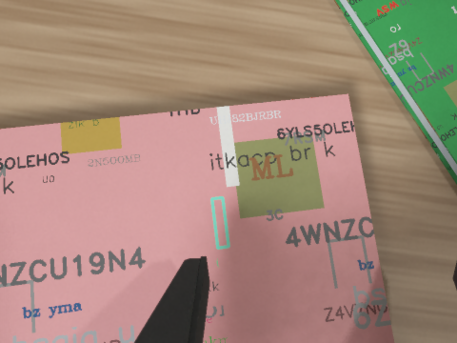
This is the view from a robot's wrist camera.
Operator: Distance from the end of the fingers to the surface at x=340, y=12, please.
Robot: Approximately 10.5 cm.
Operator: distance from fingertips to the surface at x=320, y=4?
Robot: Approximately 10.7 cm.
